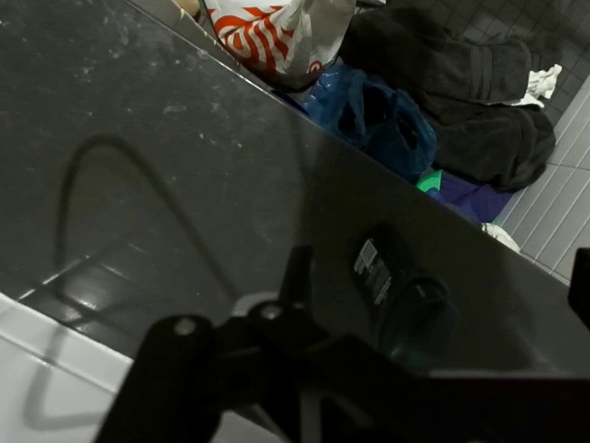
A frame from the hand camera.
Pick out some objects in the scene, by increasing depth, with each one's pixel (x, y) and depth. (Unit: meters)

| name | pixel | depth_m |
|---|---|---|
| dark bottle | [412, 315] | 0.210 |
| crumpled white paper | [496, 231] | 0.947 |
| blue plastic bag | [384, 122] | 1.022 |
| black towel | [444, 72] | 1.160 |
| black towel | [507, 148] | 1.212 |
| crumpled white paper | [541, 83] | 1.237 |
| purple green package | [485, 203] | 1.289 |

